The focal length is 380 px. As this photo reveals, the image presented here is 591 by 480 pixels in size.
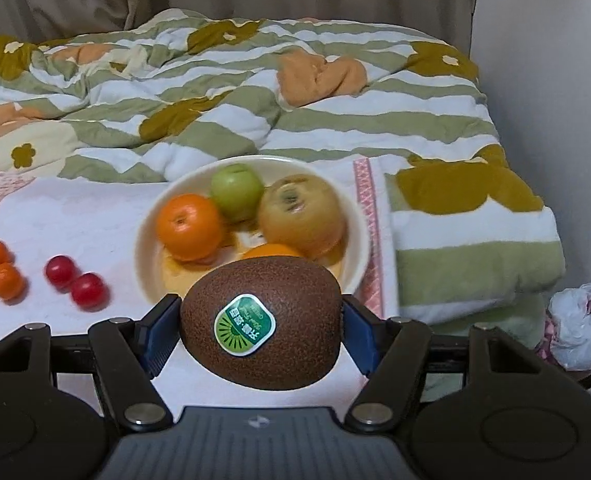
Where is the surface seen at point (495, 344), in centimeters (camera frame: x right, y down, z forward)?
(4.9, 2.6, 8.3)

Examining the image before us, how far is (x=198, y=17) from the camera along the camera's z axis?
3.871 feet

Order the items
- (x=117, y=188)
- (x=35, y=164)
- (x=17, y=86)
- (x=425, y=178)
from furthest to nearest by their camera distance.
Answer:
(x=17, y=86) → (x=35, y=164) → (x=425, y=178) → (x=117, y=188)

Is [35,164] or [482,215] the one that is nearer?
[482,215]

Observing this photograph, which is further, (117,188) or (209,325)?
(117,188)

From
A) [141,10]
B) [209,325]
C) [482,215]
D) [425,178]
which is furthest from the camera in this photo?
[141,10]

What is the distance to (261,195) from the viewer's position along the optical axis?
338 mm

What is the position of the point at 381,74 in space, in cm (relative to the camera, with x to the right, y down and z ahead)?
(21.5, -39.3, 86.1)

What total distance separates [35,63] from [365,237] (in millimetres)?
1125

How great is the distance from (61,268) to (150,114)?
0.590m

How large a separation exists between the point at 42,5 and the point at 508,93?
163.9 cm

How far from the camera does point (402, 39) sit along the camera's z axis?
39.29 inches

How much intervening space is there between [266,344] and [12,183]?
538mm

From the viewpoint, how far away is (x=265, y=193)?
1.037ft

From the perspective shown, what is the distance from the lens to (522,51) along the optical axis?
2.573 feet

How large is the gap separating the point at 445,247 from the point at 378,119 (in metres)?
0.387

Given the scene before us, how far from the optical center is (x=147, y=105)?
31.96 inches

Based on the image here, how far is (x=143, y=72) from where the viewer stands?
974 millimetres

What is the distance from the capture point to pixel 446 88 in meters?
0.811

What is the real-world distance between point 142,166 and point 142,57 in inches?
21.64

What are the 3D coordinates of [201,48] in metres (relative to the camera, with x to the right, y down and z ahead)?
(-0.269, -0.563, 1.019)

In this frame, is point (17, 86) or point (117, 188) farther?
point (17, 86)

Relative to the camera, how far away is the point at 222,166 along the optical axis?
371 millimetres
